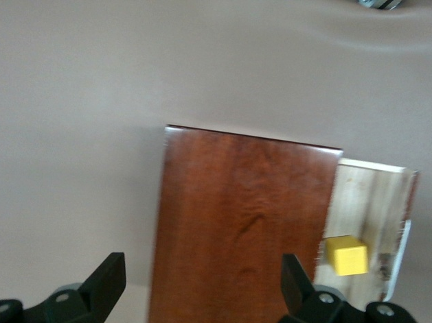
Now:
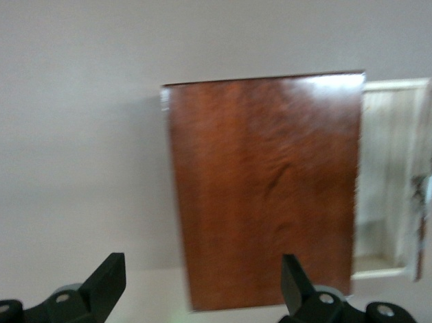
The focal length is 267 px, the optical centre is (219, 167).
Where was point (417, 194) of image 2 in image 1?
[381, 270]
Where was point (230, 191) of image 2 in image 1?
[205, 227]
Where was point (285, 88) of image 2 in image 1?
[270, 149]
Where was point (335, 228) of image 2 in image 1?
hidden
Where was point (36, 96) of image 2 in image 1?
[67, 104]
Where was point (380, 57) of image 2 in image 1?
[375, 135]
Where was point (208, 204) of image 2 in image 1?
[183, 233]
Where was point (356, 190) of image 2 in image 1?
[319, 252]
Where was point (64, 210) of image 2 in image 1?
[63, 208]
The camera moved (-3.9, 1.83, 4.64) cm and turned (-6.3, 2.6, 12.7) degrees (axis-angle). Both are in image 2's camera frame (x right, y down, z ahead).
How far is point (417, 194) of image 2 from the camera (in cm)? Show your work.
In image 1: (381, 270)
Lens distortion: small
Corrected for the turn = (381, 270) rotated by (6.3, -2.6, -12.7) degrees = (375, 201)
Parallax in x = 375 - 417 = -42 px
Pixels from centre = 375 - 219 = 156 px
Depth = (focal length · move right - pixels from centre · move ahead) / parallax = (267 · (-3.9) - 156 · 4.64) / (-42) = (-1041.3 - 723.84) / (-42) = -1765.14 / (-42) = 42.0 cm
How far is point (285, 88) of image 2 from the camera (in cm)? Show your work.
In image 1: (270, 149)
Lens distortion: small
Corrected for the turn = (270, 149) rotated by (6.3, -2.6, -12.7) degrees = (250, 110)
Parallax in x = 250 - 285 = -35 px
Pixels from centre = 250 - 219 = 31 px
Depth = (focal length · move right - pixels from centre · move ahead) / parallax = (267 · (-3.9) - 31 · 4.64) / (-35) = (-1041.3 - 143.84) / (-35) = -1185.14 / (-35) = 33.9 cm
